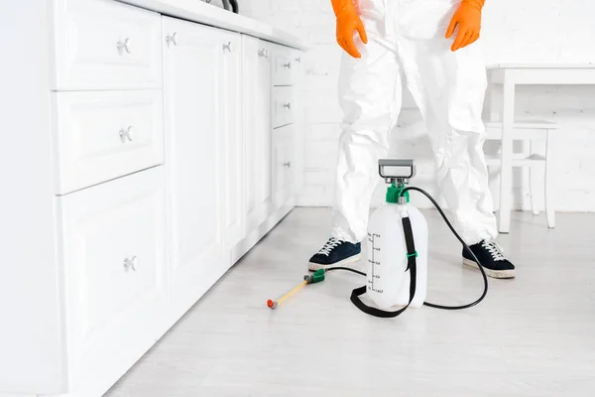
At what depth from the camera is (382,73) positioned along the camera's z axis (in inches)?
82.3

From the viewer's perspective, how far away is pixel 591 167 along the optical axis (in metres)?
3.25

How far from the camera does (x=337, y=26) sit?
2086 mm

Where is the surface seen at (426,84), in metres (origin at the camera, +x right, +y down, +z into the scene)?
(0.38, -0.34, 2.11)

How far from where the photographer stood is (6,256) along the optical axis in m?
1.08

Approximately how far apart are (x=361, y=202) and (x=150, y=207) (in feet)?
2.91

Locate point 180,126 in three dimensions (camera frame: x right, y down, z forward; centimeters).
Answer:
(-26, -16, 162)

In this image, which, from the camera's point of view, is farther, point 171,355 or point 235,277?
point 235,277

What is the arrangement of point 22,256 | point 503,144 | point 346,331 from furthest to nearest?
point 503,144 → point 346,331 → point 22,256

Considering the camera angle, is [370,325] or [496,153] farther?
[496,153]

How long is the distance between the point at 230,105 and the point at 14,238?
105 centimetres

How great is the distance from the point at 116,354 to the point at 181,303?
405 mm

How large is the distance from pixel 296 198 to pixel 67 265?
2362 millimetres

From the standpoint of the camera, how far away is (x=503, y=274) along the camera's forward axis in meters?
2.11

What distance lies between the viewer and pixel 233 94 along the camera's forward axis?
207 cm

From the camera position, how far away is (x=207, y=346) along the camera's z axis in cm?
155

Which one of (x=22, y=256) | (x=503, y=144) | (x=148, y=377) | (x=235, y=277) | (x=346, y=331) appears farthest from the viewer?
(x=503, y=144)

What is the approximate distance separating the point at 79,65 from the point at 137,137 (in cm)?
28

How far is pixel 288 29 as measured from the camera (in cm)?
331

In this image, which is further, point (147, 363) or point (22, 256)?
point (147, 363)

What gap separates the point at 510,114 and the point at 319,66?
3.13 ft

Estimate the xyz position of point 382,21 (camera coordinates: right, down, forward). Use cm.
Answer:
(24, -51, 206)

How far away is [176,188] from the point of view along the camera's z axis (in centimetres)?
160
